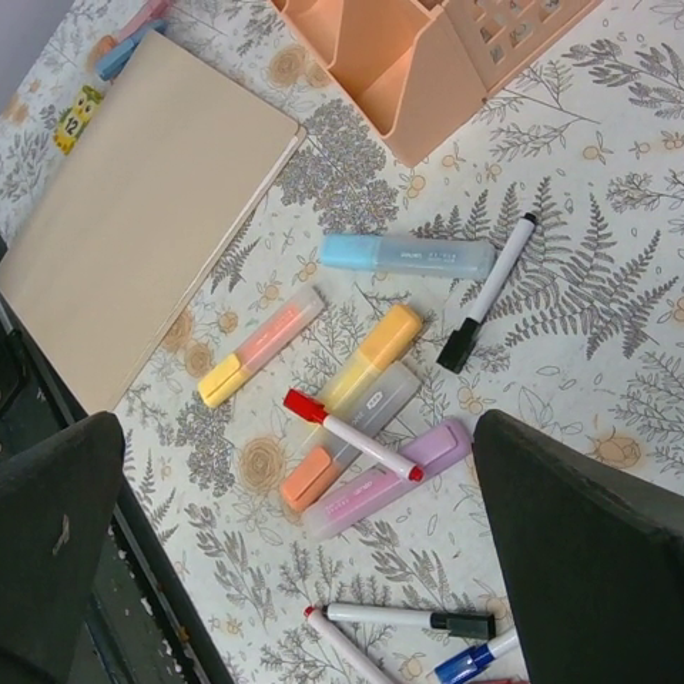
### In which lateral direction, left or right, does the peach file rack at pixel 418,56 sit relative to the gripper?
right

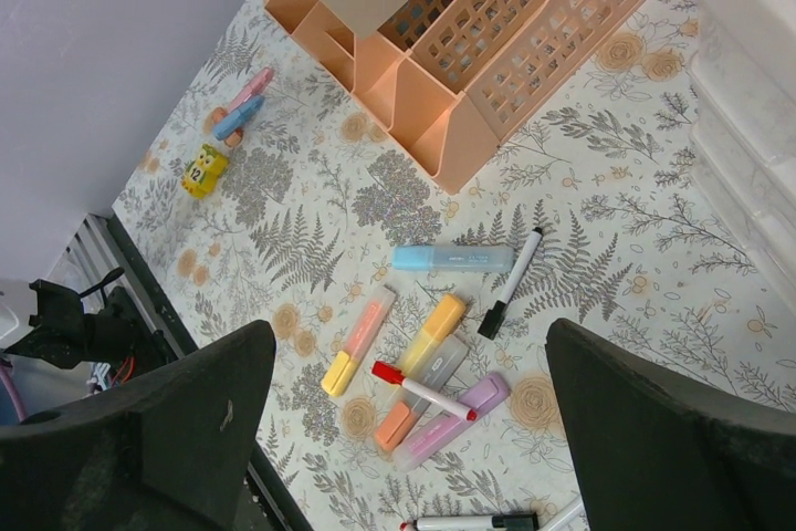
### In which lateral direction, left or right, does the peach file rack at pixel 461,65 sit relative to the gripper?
right

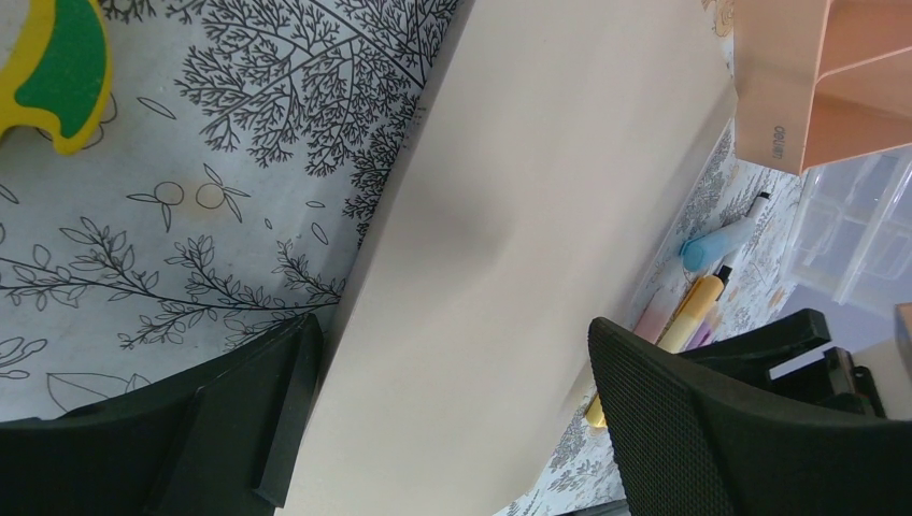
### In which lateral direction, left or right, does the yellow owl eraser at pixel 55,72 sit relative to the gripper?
left

